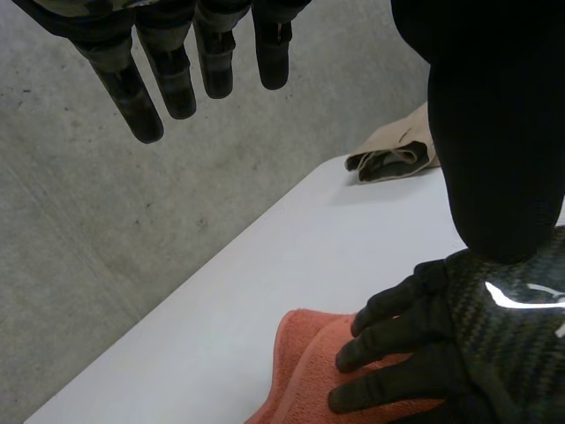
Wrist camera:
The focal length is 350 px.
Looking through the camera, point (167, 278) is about 686mm away.
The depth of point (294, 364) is 275mm.
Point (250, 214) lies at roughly 834mm from the camera.
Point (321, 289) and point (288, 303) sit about 47mm from each other.
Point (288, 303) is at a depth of 446mm.
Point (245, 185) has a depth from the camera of 833mm.
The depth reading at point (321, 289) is 438mm.
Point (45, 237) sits 557mm from the camera.
